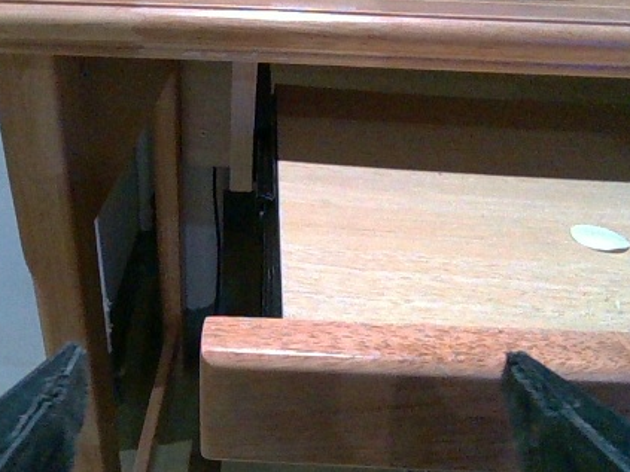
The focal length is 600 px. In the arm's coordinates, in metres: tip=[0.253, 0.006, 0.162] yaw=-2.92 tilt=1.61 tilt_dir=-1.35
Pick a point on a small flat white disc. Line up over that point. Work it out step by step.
Small flat white disc: pixel (597, 238)
Spot straight below the gripper: below the picture
Offset right in the picture ≈ 0.158 m
Offset up in the picture ≈ 0.162 m
Picture right, in the arm's axes = (cos(yaw), sin(yaw)) = (cos(-2.92), sin(-2.92)) = (-0.976, -0.220)
Picture up, in the arm's axes = (-sin(yaw), cos(yaw)) = (0.220, -0.976)
Move = offset right × picture right + offset up × picture up = 0.158 × (-0.976, -0.220) + 0.162 × (0.220, -0.976) = (-0.119, -0.193) m
Goal = tip + move = (0.253, 0.006) + (-0.119, -0.193) = (0.134, -0.187) m
Distance to move = √((-0.119)² + (-0.193)²) = 0.227 m
Lined up already (within 0.02 m)? 0.227 ≥ 0.02, so no
